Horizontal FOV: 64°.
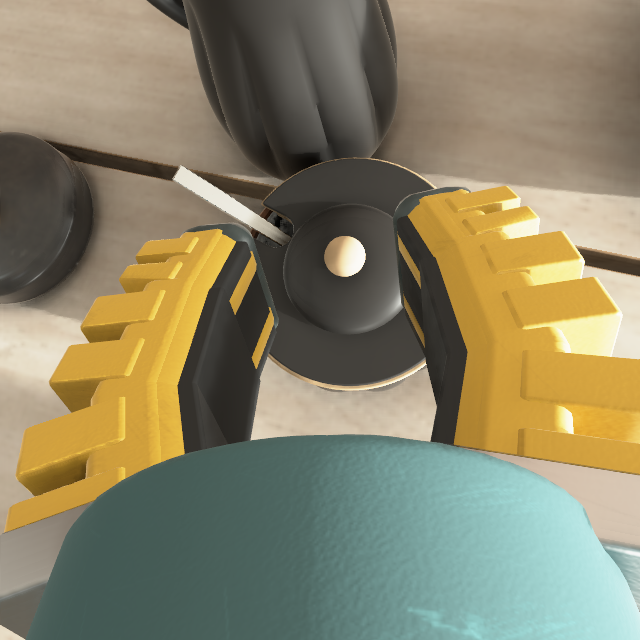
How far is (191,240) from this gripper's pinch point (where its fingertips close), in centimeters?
3.3

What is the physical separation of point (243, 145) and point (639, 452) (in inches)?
7.68

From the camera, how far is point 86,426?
0.076 metres

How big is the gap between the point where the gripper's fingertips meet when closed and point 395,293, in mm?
72

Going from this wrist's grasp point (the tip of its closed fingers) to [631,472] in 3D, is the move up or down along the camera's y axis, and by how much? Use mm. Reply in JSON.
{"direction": "down", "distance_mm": 23}

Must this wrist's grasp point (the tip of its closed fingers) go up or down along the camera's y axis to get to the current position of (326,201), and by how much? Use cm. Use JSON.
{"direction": "up", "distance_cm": 3.9}

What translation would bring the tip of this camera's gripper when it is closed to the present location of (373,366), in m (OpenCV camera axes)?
(0.017, 0.024, 0.069)

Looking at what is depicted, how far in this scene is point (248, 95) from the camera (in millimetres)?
185

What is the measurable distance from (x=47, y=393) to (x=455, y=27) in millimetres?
280

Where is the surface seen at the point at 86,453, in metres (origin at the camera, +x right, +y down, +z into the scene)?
(-0.033, 0.019, 0.073)

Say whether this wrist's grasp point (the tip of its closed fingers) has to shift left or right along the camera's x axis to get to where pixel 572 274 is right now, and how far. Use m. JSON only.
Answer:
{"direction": "right", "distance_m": 0.040}

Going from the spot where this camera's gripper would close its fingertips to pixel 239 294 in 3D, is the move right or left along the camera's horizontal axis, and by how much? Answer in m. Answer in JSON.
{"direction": "left", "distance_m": 0.020}

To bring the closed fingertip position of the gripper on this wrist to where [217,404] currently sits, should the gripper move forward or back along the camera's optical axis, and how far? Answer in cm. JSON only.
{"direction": "back", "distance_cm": 2.7}

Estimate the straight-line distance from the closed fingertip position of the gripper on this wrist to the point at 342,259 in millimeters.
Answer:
57

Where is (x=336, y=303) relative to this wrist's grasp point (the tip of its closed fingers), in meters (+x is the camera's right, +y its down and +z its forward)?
(0.003, 0.001, 0.069)

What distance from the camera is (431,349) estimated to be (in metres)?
0.099

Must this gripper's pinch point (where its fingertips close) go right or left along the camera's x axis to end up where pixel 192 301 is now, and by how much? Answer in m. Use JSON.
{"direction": "left", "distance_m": 0.027}

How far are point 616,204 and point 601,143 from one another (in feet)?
0.101

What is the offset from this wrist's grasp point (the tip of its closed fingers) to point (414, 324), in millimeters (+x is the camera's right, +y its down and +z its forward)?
(19, 8, 0)

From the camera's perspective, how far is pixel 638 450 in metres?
0.058
